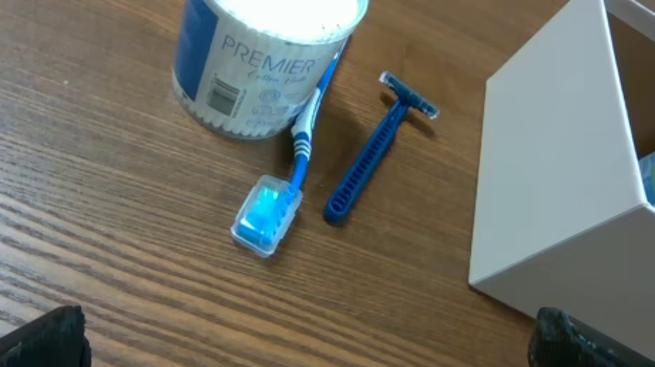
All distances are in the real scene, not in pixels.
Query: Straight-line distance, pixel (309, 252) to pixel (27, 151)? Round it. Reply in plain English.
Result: Straight-line distance, pixel (309, 252) to pixel (27, 151): 5 inches.
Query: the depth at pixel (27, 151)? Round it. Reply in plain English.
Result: Looking through the camera, pixel (27, 151) is about 8 inches away.
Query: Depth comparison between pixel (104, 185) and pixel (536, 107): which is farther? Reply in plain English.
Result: Of pixel (104, 185) and pixel (536, 107), the one with the larger depth is pixel (536, 107).
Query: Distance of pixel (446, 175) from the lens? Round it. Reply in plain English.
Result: The distance between the lens and pixel (446, 175) is 12 inches.
